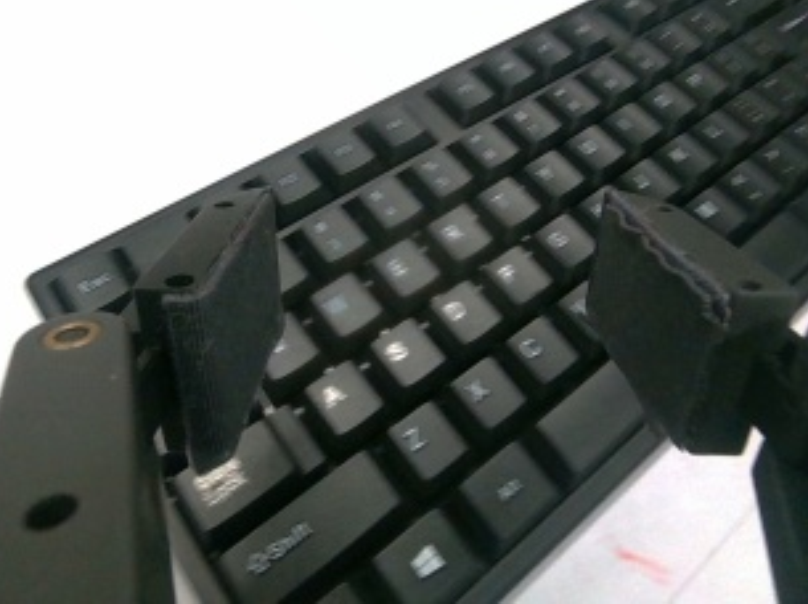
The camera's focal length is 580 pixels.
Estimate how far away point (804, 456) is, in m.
0.065
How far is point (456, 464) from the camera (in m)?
0.129
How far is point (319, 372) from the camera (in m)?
0.139
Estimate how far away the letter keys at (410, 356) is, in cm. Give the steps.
Real size ≈ 1.4 cm
Endpoints: (390, 329), (424, 374)
Size in pixels = √((424 − 390)² + (374 − 329)²) = 56 px
Depth = focal length × real size ÷ size in pixels = 580 × 1.4 ÷ 56 = 14.5 cm
